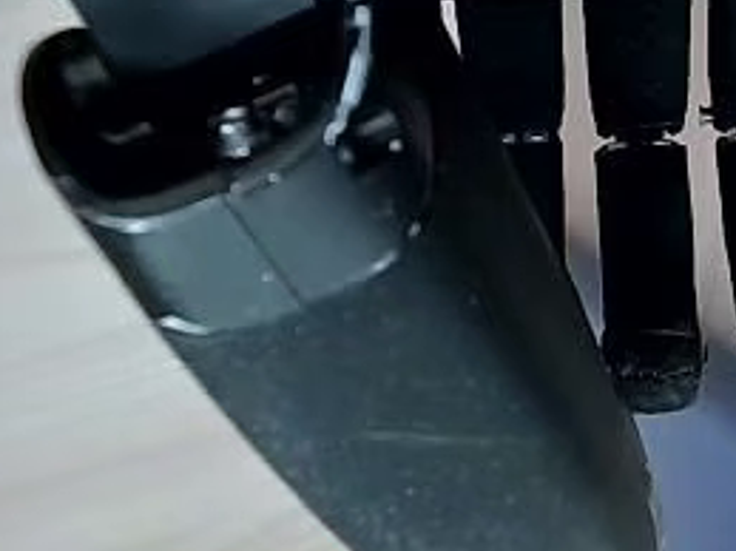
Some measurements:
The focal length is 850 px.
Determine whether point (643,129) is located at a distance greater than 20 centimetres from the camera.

No

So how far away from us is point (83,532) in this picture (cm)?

41.9 centimetres

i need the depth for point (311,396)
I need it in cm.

7.0 centimetres

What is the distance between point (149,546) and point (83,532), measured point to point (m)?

0.030 metres

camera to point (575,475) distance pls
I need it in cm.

8.0 centimetres

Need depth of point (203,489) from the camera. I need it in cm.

42.9 centimetres

